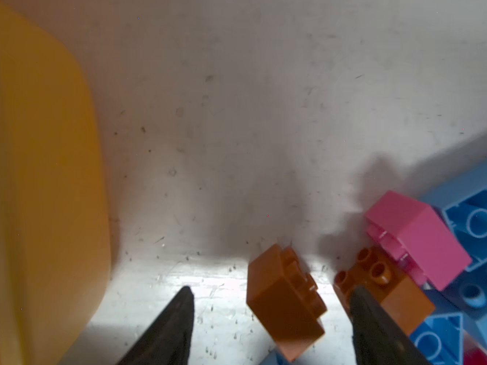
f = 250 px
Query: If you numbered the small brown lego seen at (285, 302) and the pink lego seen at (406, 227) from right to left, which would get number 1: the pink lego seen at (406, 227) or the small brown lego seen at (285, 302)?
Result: the pink lego
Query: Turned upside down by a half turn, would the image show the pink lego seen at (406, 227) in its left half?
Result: yes
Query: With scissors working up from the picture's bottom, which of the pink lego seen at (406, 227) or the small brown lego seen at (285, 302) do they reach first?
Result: the small brown lego
